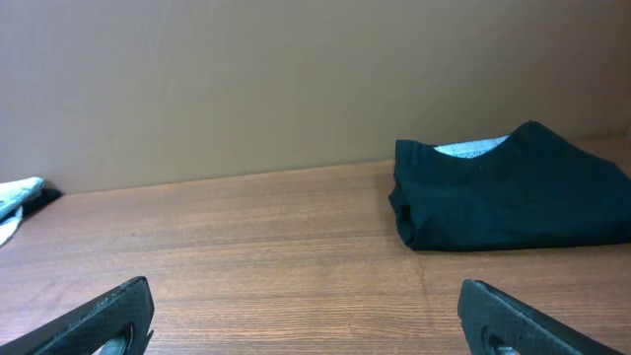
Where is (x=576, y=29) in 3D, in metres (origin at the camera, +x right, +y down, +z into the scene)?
(0.410, -0.229, 0.493)

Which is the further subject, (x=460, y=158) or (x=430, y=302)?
(x=460, y=158)

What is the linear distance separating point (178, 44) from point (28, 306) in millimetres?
427

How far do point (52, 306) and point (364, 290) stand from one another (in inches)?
14.77

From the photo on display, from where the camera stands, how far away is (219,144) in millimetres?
627

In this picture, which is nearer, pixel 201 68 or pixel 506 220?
pixel 506 220

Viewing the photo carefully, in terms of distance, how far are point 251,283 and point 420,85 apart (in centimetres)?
42.1

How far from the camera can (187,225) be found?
0.510 meters

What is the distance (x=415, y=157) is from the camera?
0.507m

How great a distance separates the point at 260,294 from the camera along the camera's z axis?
0.351 m

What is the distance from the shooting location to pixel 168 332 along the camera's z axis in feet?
1.059

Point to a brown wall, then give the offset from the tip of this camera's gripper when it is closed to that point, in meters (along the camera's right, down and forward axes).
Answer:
[295, 80], offset (-0.030, -0.202, 0.462)

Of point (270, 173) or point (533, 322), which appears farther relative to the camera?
point (270, 173)

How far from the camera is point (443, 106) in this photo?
56.6 centimetres

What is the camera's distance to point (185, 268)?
1.346ft

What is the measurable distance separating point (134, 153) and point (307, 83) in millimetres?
380

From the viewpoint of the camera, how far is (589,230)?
0.336 metres

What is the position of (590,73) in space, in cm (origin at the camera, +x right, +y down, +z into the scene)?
(46.0, -17.1, 52.5)
